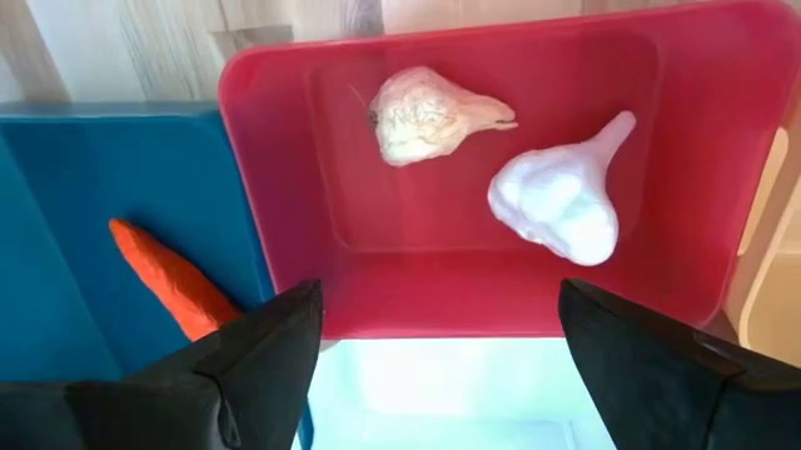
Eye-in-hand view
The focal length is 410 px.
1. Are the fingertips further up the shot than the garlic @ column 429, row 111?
No.
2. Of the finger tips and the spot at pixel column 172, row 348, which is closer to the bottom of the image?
The spot at pixel column 172, row 348 is nearer the bottom of the image than the finger tips.
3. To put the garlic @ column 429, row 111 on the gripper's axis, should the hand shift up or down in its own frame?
Move the gripper up.
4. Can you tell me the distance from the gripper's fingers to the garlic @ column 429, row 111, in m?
Something like 0.085 m.
